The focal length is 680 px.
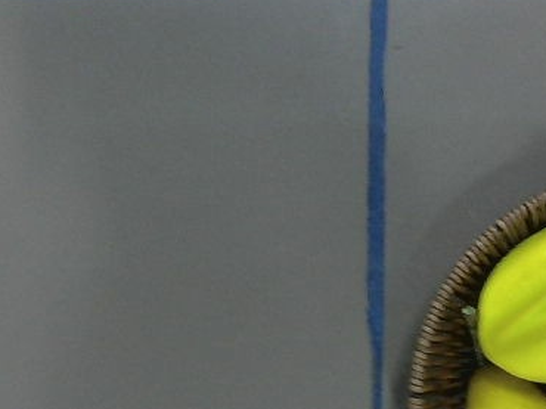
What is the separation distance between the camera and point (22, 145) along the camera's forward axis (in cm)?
39.3

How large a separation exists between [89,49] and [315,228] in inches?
6.48

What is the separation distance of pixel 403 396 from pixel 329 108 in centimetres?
16.7

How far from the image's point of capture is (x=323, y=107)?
1.269 feet

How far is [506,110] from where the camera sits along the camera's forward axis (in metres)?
0.382

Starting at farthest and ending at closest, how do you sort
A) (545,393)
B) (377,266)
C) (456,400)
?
(377,266) → (456,400) → (545,393)

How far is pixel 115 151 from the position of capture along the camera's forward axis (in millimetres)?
391

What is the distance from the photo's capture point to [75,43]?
394 mm

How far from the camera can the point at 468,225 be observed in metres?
0.380

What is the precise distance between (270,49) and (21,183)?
0.162m

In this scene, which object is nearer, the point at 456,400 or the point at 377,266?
the point at 456,400

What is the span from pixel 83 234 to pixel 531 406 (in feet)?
0.832

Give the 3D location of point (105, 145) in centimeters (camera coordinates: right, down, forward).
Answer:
(-9.5, -3.4, 39.1)

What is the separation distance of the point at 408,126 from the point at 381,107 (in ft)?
0.061

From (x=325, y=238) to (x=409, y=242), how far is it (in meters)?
0.047

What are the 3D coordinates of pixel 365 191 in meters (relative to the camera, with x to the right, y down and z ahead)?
(0.052, -0.007, 0.384)

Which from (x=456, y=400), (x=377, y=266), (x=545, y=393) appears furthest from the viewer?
(x=377, y=266)

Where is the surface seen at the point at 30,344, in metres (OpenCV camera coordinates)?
(-0.138, 0.080, 0.389)

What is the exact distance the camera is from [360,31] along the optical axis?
0.388m

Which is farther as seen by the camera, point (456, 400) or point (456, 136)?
point (456, 136)

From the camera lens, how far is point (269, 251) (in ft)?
1.263

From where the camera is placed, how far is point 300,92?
388mm

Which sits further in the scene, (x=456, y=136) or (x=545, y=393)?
(x=456, y=136)
